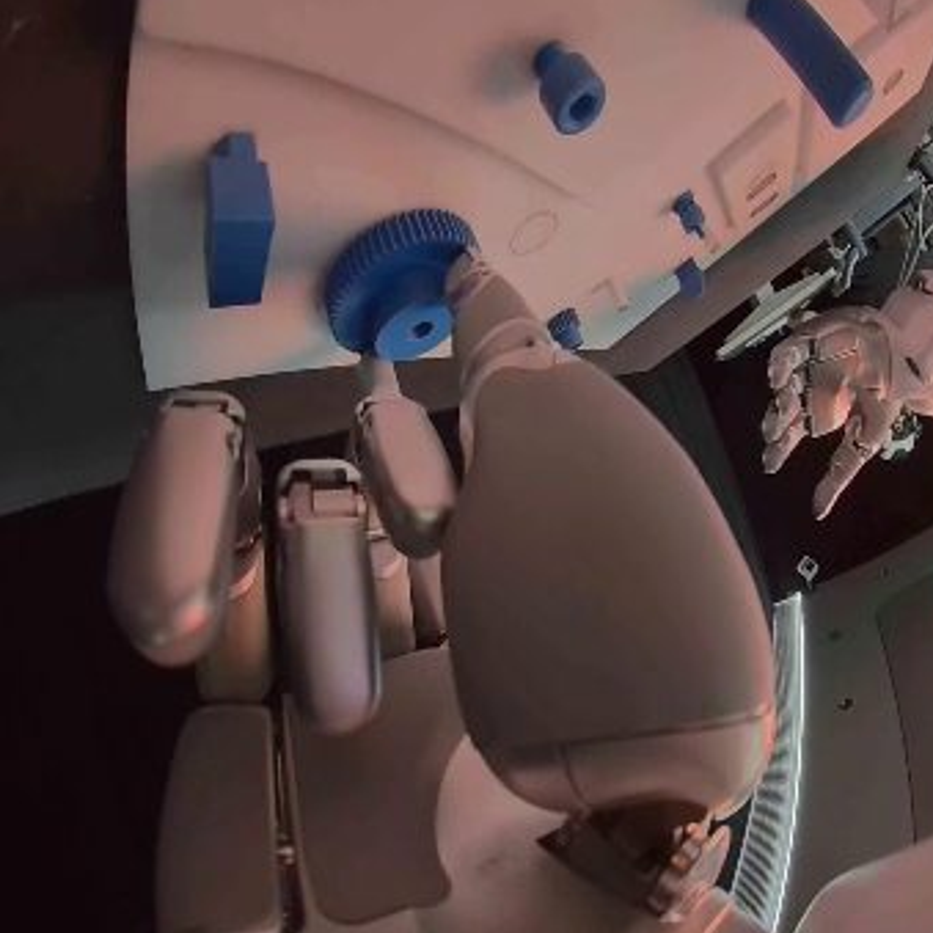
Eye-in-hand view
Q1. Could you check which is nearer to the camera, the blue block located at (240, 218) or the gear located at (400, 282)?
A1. blue block

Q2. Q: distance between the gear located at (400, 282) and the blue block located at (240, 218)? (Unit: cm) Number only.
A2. 5.9

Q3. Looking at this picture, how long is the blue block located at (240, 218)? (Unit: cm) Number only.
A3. 3.0

